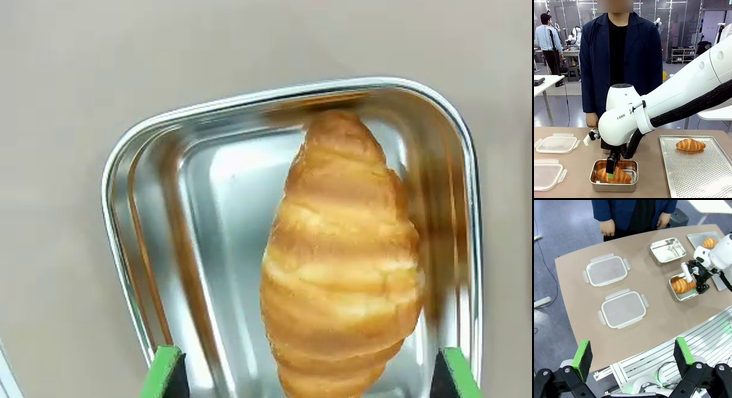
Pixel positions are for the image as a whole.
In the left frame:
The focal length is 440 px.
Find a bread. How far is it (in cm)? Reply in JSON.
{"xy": [341, 267], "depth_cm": 16.0}
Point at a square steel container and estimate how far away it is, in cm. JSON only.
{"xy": [159, 238], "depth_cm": 17.2}
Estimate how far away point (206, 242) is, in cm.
19.9
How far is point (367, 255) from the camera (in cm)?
16.0
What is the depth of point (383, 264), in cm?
16.1
